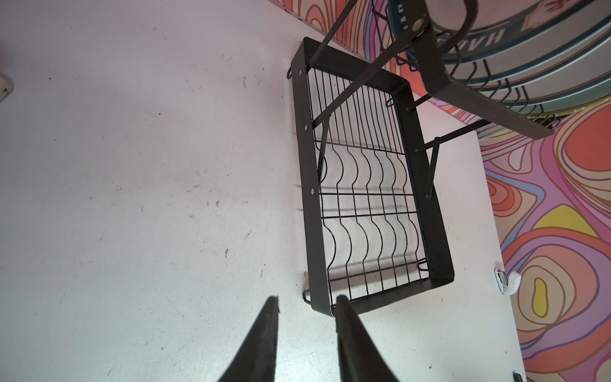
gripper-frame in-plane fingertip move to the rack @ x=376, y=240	Right by 132 mm, down by 173 mm
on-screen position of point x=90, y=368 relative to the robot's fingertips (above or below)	Below
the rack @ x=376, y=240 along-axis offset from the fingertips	251 mm
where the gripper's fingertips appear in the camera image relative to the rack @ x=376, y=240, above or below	Below
